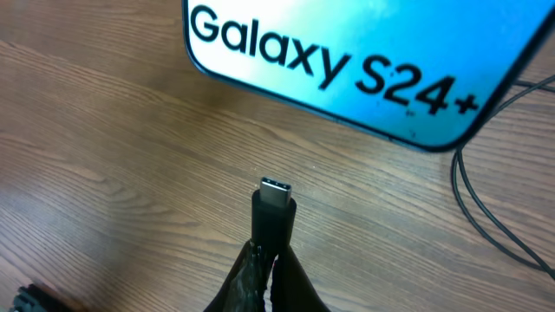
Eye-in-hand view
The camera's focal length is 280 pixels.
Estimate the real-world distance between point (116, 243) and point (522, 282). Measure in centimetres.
52.0 centimetres
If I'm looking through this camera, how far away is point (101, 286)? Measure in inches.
16.6 inches
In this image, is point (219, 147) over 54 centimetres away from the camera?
no
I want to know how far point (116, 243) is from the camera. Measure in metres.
0.427 metres
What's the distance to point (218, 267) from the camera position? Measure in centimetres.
38.0 centimetres
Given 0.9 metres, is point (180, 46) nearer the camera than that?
yes
